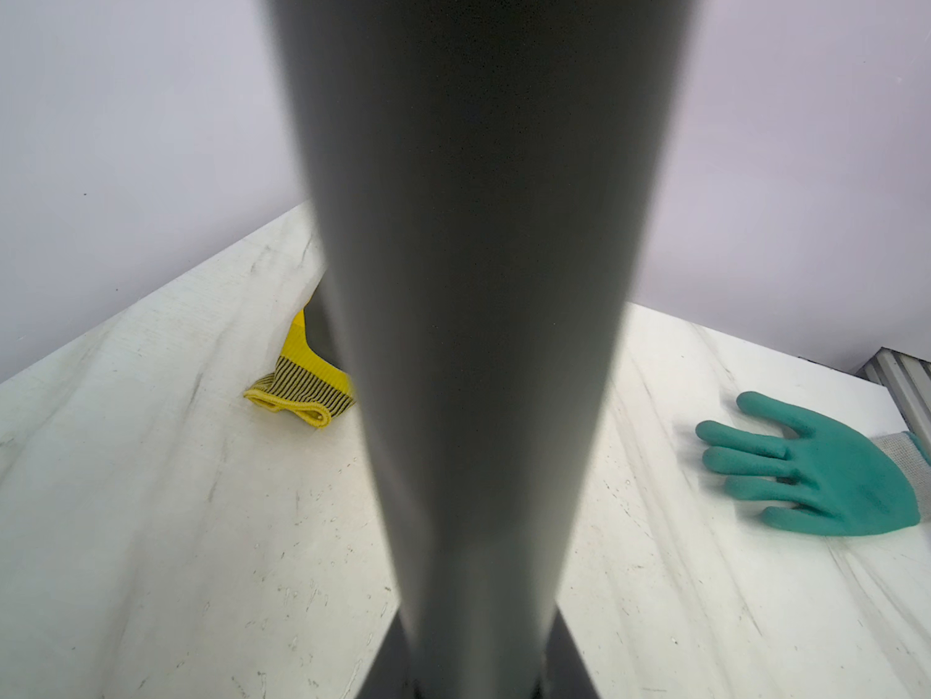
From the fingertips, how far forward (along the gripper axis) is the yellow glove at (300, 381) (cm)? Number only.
21.1
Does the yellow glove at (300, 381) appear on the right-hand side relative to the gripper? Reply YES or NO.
NO
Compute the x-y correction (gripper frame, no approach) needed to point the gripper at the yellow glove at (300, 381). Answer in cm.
left 13.5, then down 6.6
